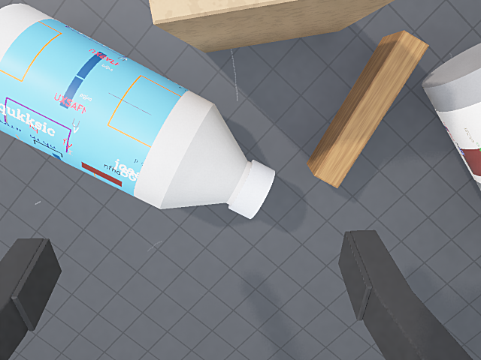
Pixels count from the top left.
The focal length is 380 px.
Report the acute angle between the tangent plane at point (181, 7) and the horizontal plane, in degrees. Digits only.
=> 0
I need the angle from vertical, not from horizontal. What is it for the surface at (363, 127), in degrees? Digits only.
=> 90
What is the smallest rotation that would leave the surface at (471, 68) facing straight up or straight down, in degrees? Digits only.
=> 89
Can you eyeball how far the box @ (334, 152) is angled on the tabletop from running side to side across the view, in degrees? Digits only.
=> 62
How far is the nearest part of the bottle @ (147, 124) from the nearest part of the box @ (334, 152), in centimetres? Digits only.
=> 2.1
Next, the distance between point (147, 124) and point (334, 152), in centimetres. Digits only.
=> 9.7
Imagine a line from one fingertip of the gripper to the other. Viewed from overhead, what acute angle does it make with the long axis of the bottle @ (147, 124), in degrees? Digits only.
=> 28
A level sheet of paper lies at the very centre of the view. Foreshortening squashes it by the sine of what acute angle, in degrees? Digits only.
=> 75
